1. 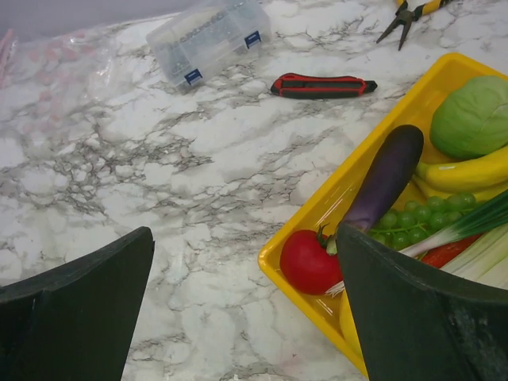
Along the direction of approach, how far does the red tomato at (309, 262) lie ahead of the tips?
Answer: 8.1 cm
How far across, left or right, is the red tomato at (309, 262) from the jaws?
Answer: 6.6 cm right
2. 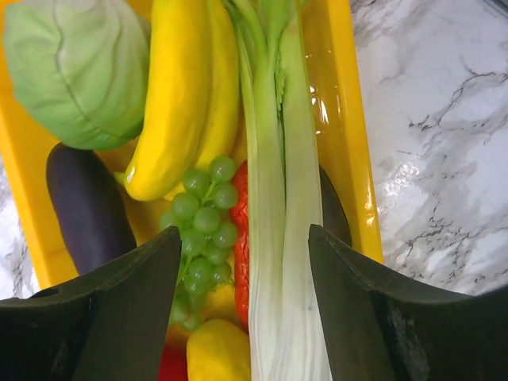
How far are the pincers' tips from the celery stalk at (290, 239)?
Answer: 4.4 cm
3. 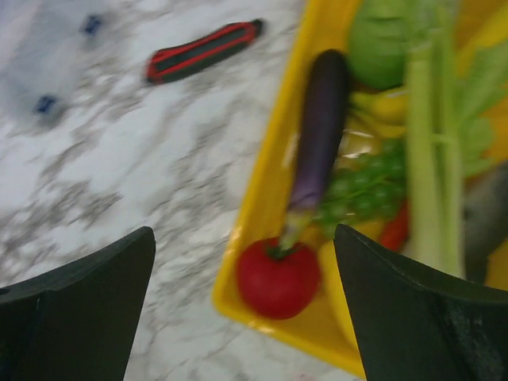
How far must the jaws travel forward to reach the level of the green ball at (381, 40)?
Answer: 17.3 cm
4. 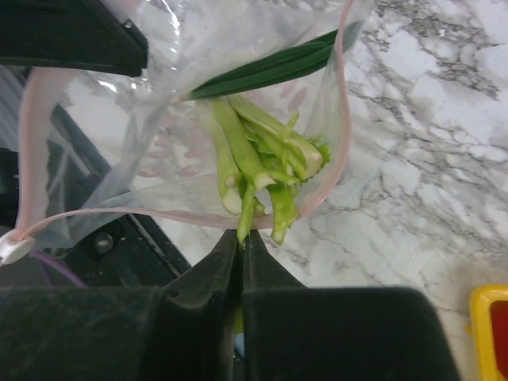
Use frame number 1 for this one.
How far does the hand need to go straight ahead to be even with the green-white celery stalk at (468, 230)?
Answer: 9.7 cm
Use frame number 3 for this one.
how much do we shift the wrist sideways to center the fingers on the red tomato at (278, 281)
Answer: 2.5 cm right
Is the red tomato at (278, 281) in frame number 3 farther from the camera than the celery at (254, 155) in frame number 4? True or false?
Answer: true
